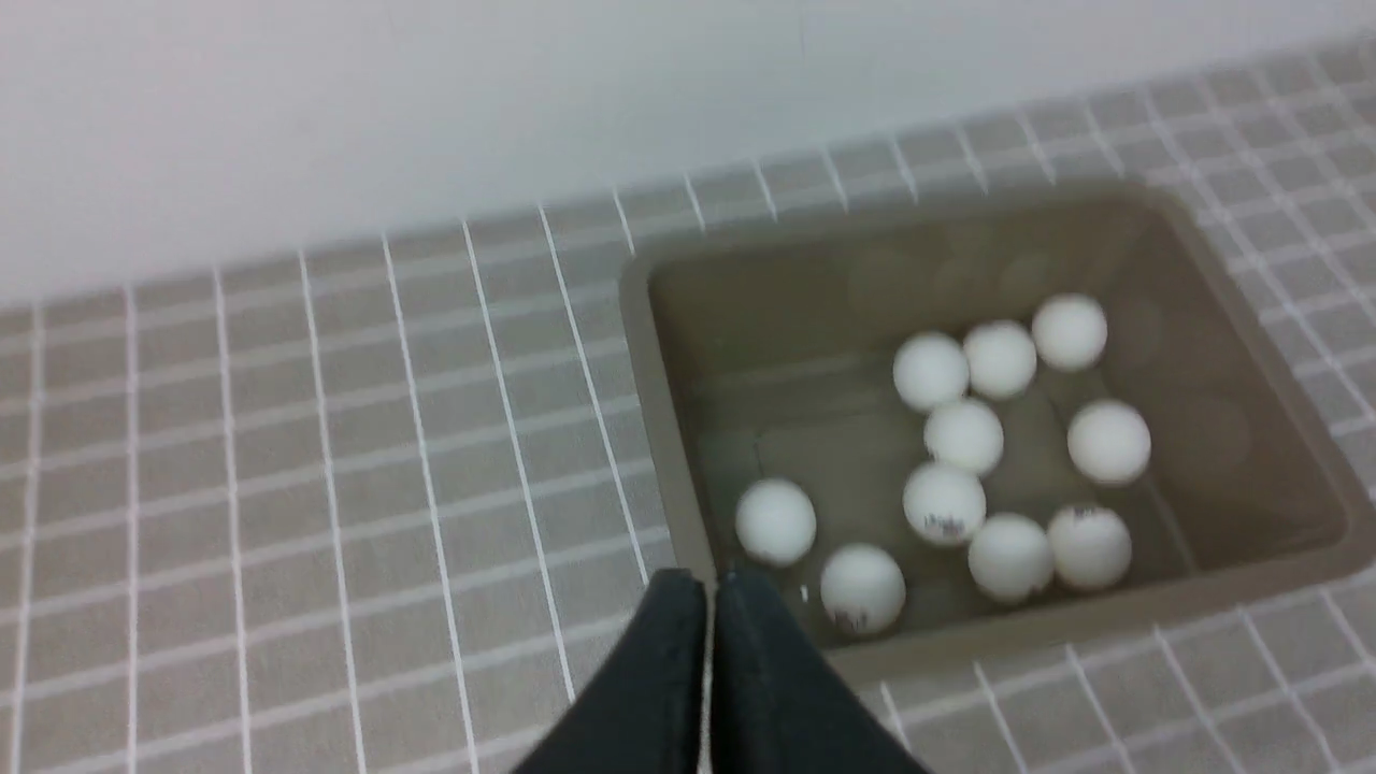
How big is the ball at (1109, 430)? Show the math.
Actual size ~ 4.7 cm
Endpoints: (1109, 400), (1109, 485)
Size in the image = 485 - 400 = 85 px
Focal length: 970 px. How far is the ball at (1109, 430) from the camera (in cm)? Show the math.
Depth = focal length * actual size / size in the image = 970 * 4.7 / 85 = 53.6 cm
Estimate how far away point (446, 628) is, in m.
0.474
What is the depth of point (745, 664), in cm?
9.3
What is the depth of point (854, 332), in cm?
54.4
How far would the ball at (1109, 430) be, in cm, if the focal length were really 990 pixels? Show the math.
Depth = focal length * actual size / size in the image = 990 * 4.7 / 85 = 54.7 cm
